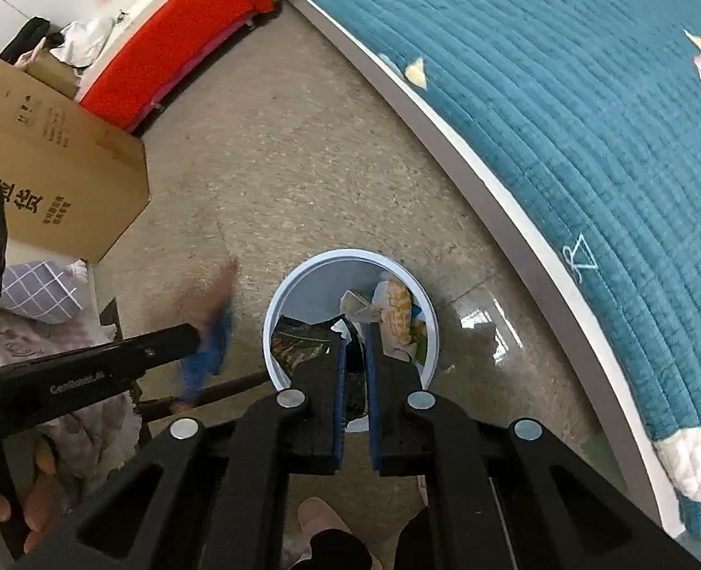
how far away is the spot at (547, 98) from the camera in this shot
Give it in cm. 22.1 centimetres
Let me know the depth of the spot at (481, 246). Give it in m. 0.643 metres
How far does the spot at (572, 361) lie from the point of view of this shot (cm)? 31.6 centimetres
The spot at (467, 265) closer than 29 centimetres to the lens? no
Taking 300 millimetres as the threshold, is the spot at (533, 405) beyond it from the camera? yes
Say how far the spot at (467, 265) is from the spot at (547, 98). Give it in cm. 44.9 centimetres
